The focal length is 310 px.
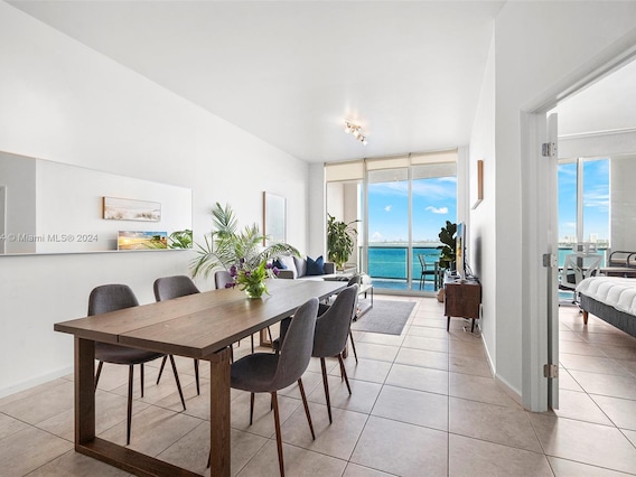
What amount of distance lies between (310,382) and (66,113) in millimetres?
3113

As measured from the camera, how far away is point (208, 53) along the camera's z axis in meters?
2.94

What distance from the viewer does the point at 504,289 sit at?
2.47m

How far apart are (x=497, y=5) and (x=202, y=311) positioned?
308 centimetres

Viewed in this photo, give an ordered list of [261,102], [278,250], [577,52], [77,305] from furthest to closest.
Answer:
[278,250] > [261,102] > [77,305] > [577,52]

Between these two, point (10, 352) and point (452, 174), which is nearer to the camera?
point (10, 352)

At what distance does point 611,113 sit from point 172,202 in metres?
6.00

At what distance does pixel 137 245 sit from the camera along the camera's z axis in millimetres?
3219

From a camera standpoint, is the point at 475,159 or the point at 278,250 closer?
the point at 475,159

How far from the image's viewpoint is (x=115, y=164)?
3.08m

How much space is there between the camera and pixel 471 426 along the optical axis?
198cm

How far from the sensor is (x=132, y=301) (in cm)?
225

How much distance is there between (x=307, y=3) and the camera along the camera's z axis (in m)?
2.33

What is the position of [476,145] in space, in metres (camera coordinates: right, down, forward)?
(2.18, -1.29, 4.35)

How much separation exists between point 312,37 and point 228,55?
0.85 m

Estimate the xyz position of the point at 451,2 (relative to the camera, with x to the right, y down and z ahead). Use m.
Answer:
(1.00, -1.76, 2.35)

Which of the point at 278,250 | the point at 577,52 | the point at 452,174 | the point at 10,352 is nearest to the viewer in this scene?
the point at 577,52

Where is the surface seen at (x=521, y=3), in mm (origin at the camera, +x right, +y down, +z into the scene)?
(1411, -1631, 2199)

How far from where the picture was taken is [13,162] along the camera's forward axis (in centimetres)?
231

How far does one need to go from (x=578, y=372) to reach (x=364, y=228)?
15.0ft

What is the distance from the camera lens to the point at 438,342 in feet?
11.8

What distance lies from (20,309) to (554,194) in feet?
13.2

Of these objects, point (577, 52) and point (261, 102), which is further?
point (261, 102)
